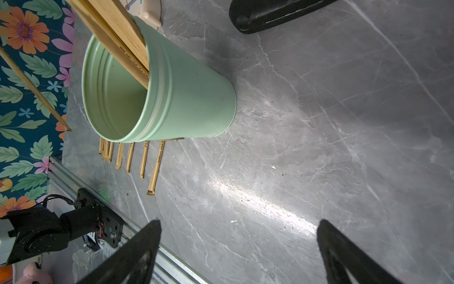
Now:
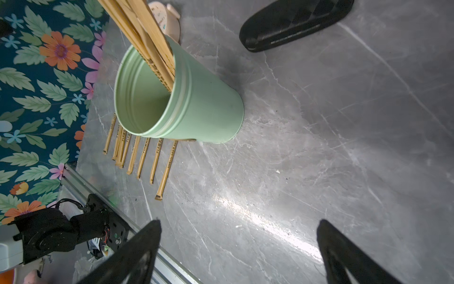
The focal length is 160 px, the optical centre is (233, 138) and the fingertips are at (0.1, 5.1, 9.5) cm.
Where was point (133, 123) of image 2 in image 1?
[109, 125]
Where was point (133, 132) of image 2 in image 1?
[108, 138]
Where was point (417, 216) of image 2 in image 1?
[415, 214]
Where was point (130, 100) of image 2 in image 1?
[103, 96]
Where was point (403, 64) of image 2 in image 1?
[415, 49]
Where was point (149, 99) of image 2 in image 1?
[128, 92]
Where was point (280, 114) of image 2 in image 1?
[276, 105]
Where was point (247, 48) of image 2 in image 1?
[238, 29]
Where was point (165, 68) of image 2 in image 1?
[135, 63]
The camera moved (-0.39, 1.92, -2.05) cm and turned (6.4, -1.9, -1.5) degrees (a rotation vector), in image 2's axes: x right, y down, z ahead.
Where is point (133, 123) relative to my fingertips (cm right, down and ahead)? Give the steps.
In image 1: (109, 125)
Lens distortion: small
Without the rotation = (109, 125) rotated by (-6.4, 1.9, 1.5) degrees = (118, 140)
Parallax in y = 140 - 123 = 17 px
Pixels from centre = 140 - 138 = 2 px
Depth = (focal length × move down - pixels from centre × move ahead) / parallax = (160 × 1.92 - 2 × (-2.05)) / 17 = (307.2 - (-4.1)) / 17 = 311.3 / 17 = 18.3 cm
Right of the camera ≈ -11.6 cm
Down from the camera ≈ -1.5 cm
Offset = (right, down, depth) - fingertips = (-11.6, -1.5, 18.3) - (0.1, 5.1, 9.5) = (-11.7, -6.6, 8.8) cm
Between the fingers? no
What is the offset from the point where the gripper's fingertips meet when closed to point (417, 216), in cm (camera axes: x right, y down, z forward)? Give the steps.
In image 1: (415, 214)
Lens distortion: small
Without the rotation = (415, 214) rotated by (-6.4, 1.9, 1.5) degrees = (438, 247)
Parallax in y = 247 - 216 = 31 px
Pixels from centre = 247 - 138 = 109 px
Depth = (focal length × move down - pixels from centre × move ahead) / parallax = (160 × 1.92 - 109 × (-2.05)) / 31 = (307.2 - (-223.45)) / 31 = 530.65 / 31 = 17.1 cm
Right of the camera ≈ 19.7 cm
Down from the camera ≈ 8.0 cm
Offset = (right, down, depth) - fingertips = (19.7, 8.0, 17.1) - (0.1, 5.1, 9.5) = (19.6, 2.9, 7.6) cm
Between the fingers? no
